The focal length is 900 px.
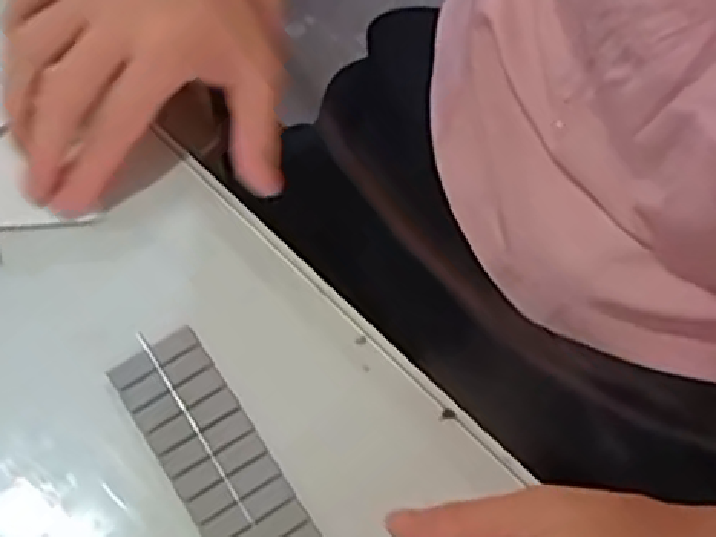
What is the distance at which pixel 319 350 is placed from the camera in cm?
37.4

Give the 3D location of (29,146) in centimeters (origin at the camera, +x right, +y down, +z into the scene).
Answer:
(-14.0, -5.1, 37.6)

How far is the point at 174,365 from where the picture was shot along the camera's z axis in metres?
0.36

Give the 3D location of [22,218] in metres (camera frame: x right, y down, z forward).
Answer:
(-0.148, -0.021, 0.387)

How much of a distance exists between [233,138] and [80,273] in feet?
0.29

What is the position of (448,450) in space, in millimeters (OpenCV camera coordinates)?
(35, 73, 358)

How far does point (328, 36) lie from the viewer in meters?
0.60

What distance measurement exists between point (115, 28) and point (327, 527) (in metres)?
0.22

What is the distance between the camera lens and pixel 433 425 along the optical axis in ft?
1.19

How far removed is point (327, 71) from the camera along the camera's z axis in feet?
2.00

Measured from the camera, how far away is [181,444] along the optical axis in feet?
1.15

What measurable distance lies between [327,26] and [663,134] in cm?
29.6

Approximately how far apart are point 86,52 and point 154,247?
3.34 inches

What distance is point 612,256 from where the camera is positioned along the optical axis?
42.8 cm

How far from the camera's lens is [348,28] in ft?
1.97

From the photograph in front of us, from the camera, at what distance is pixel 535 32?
0.42m

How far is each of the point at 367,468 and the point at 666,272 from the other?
0.569 feet
